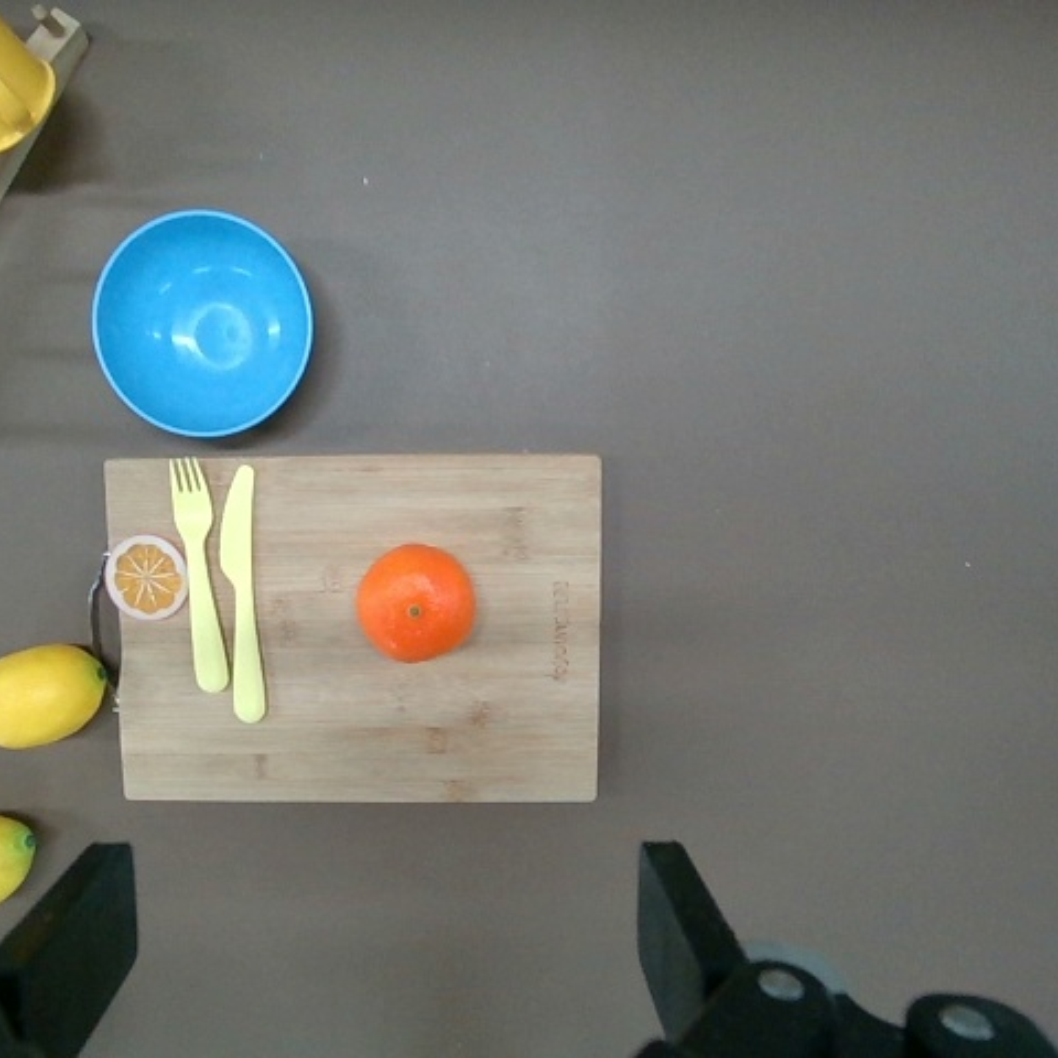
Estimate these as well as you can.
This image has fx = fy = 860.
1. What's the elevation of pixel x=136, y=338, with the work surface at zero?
It's 3.6cm up.
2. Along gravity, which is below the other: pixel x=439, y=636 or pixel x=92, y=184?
It's pixel x=92, y=184.
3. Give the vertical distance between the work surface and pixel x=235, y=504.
It's 1.6cm up.
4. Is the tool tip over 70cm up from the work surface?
no
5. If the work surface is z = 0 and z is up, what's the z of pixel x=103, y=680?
It's 2.1cm up.
